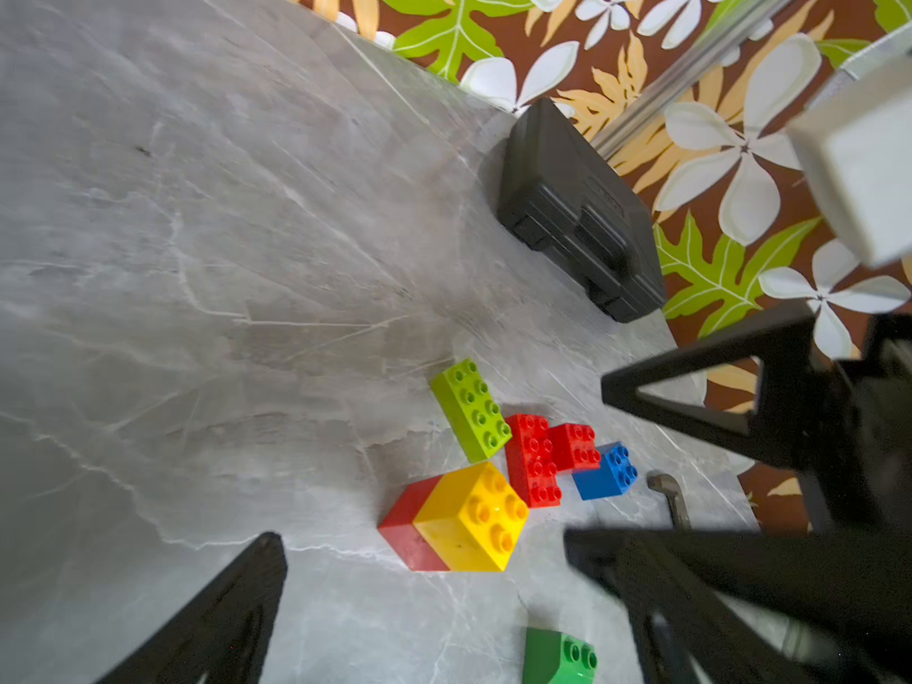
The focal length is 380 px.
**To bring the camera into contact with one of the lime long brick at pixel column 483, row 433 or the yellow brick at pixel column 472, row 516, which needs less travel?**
the yellow brick

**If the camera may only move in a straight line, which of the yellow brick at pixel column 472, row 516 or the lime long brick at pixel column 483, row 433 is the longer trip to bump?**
the lime long brick

